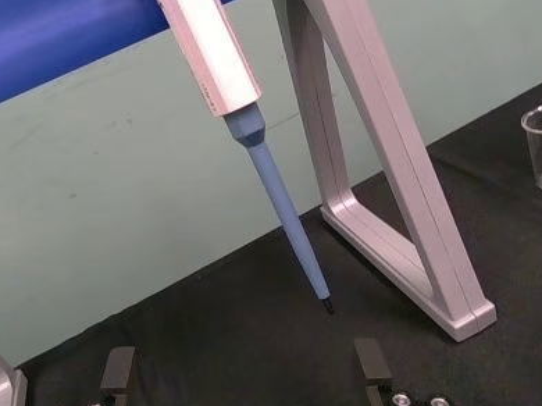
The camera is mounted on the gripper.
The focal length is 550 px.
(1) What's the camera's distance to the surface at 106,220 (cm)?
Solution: Roughly 67.0 cm from the viewpoint.
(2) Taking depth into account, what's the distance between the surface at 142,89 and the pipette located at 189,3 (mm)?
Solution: I get 430 mm.
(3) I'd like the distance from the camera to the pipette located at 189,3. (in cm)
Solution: Approximately 21.8 cm.
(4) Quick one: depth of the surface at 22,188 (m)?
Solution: It's 0.620 m away.
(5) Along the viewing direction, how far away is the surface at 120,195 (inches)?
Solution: Close to 26.2 in.
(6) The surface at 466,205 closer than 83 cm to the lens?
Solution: yep
